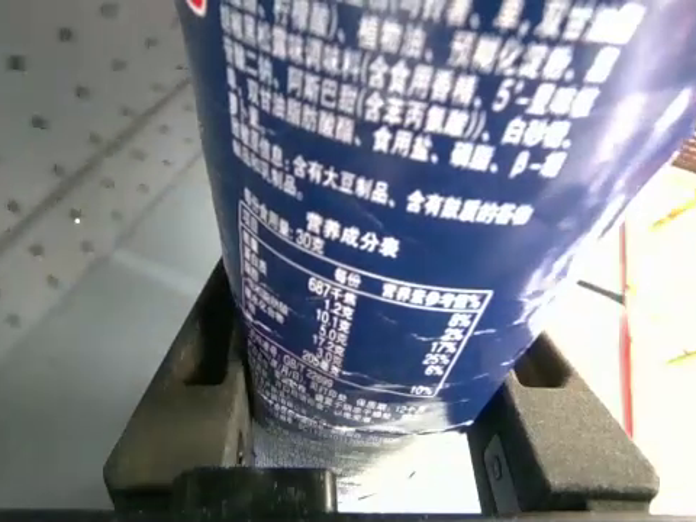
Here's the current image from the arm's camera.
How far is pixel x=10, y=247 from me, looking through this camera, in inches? 7 inches.
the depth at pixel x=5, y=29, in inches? 6 inches.
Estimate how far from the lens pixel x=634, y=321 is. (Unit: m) 0.30 meters.
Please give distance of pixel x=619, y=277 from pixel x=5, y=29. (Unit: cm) 34 centimeters.
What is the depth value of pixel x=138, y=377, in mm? 206 millimeters.
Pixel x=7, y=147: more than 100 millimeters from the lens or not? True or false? True.
